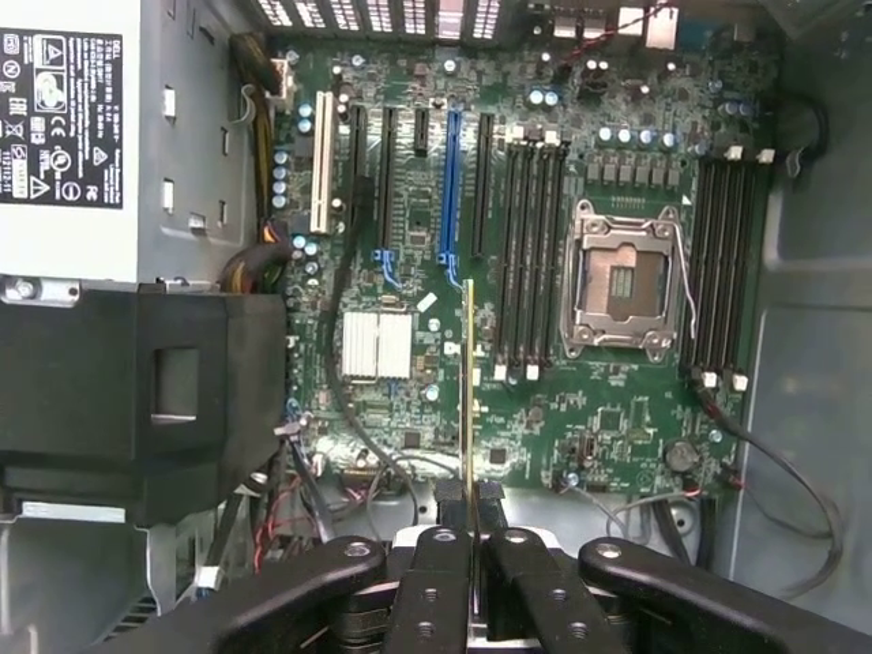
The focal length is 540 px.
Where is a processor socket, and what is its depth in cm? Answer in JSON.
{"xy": [621, 286], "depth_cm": 35.0}
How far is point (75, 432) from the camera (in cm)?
21.1
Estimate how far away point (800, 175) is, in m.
0.32
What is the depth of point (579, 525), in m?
0.37
